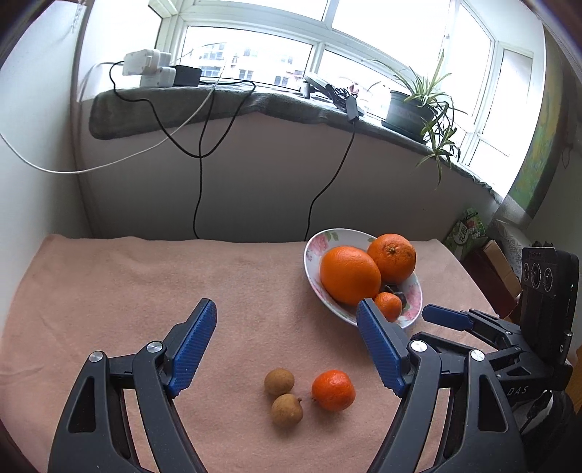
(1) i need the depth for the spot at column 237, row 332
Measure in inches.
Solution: Close to 8.1 in.
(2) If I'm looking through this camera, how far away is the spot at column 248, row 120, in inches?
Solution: The camera is 12.9 in from the spot at column 248, row 120.
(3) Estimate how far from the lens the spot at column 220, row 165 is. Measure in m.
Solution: Its depth is about 0.363 m.
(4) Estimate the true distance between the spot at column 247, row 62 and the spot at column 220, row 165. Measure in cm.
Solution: It's about 90.6 cm.
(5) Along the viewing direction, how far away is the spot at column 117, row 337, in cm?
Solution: It's roughly 15.9 cm from the lens.
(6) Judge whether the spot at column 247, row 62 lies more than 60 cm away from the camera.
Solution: Yep.
